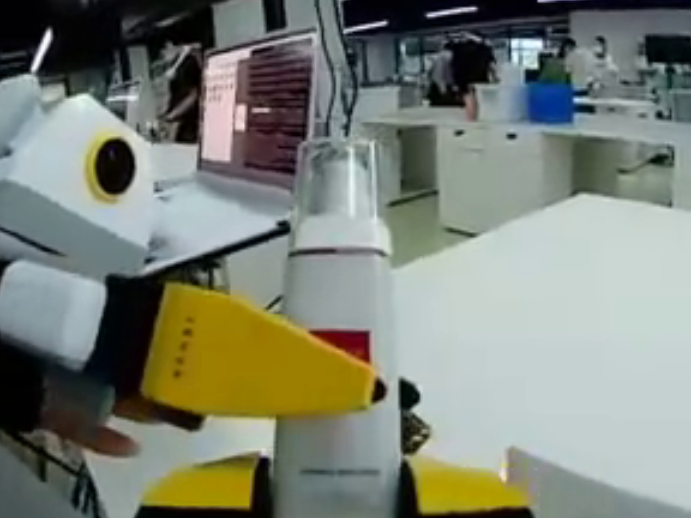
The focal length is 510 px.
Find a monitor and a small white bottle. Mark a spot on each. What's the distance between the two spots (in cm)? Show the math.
Monitor: at (257, 87), depth ≈ 71.7 cm
Small white bottle: at (332, 464), depth ≈ 10.1 cm
Offset across the image ≈ 29.5 cm
Depth offset = 71.7 - 10.1 = 61.6 cm
Total distance = √(offset across the image² + depth offset²) = √(29.5² + 61.6²) = 68.3 cm
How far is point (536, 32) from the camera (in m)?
4.838
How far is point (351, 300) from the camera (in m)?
0.124
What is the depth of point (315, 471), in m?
0.101
